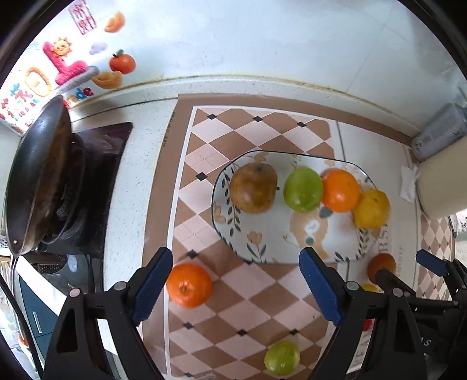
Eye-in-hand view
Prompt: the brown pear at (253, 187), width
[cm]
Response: Roughly 7 centimetres.

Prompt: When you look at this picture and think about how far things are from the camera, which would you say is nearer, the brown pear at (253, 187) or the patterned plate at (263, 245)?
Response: Should be the brown pear.

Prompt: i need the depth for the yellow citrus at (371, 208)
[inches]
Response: 8 inches or so.

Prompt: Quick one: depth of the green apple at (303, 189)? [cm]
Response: Depth: 21 centimetres.

